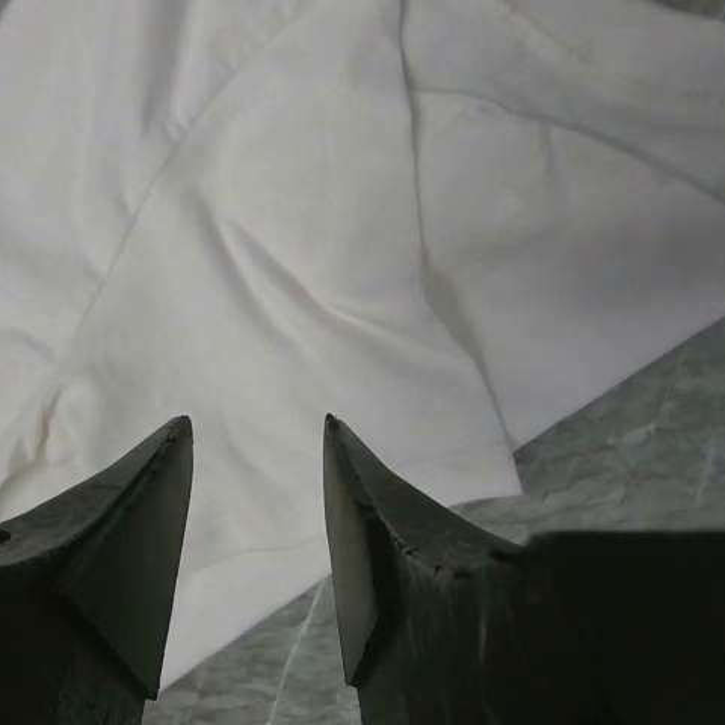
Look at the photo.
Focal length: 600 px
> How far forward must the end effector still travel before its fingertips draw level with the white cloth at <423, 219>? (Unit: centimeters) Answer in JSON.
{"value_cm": 9.6}
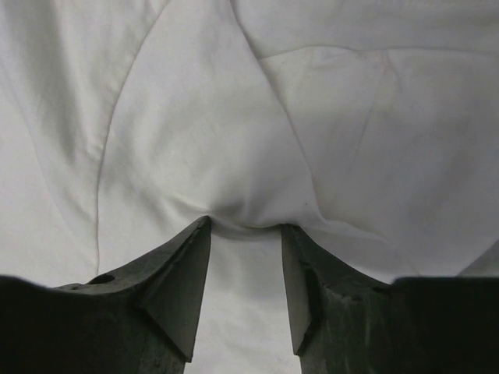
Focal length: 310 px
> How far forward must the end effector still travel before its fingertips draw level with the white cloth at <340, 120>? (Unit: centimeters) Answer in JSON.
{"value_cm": 2.3}
